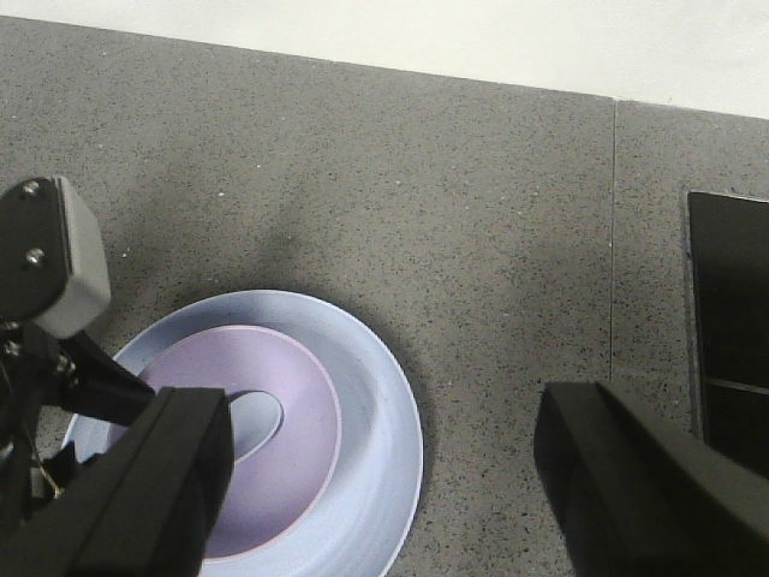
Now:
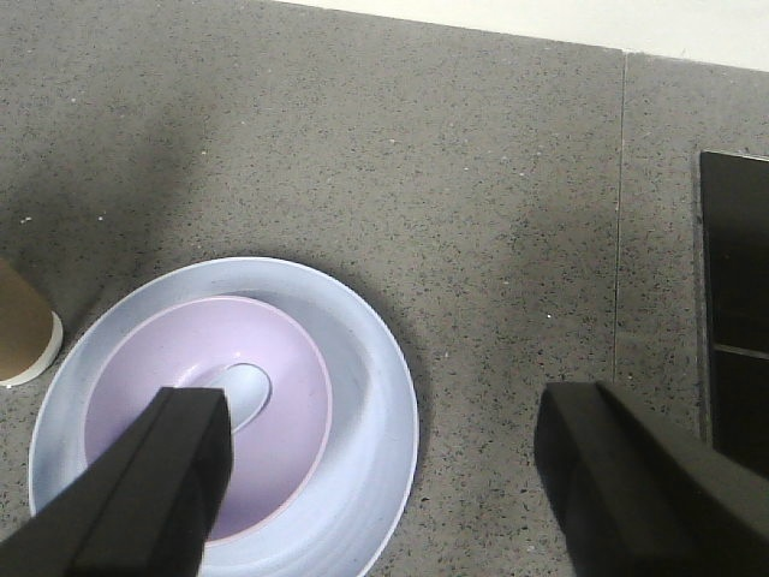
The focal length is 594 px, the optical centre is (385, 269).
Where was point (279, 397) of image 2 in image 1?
[290, 422]
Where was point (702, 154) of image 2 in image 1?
[690, 194]
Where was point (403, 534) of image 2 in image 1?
[408, 555]
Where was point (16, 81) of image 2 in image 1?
[47, 128]
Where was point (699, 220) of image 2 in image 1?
[689, 256]
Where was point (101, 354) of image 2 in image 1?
hidden
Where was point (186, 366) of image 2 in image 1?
hidden
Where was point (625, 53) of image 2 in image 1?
[615, 100]
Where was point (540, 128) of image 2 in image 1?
[536, 170]
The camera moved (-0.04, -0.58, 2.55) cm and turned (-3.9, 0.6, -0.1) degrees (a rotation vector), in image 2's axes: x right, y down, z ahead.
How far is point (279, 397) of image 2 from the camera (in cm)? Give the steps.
Match in image 1: (290, 422)
Lens distortion: small
Corrected for the turn = (290, 422) rotated by (3.9, -0.6, 0.1) degrees = (285, 380)
Disparity in y = 380 − 397 = -17 px
Pixels from centre = 380 − 269 = 111 px
Depth = (focal length × move down − pixels from centre × move ahead) / disparity = (594 × (-0.58) − 111 × 2.55) / (-17) = (-344.52 − 283.05) / (-17) = -627.57 / (-17) = 36.9 cm
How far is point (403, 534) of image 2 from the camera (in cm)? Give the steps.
Match in image 1: (408, 555)
Lens distortion: small
Corrected for the turn = (408, 555) rotated by (3.9, -0.6, 0.1) degrees = (401, 507)
Disparity in y = 507 − 534 = -27 px
Pixels from centre = 507 − 269 = 238 px
Depth = (focal length × move down − pixels from centre × move ahead) / disparity = (594 × (-0.58) − 238 × 2.55) / (-27) = (-344.52 − 606.9) / (-27) = -951.42 / (-27) = 35.2 cm
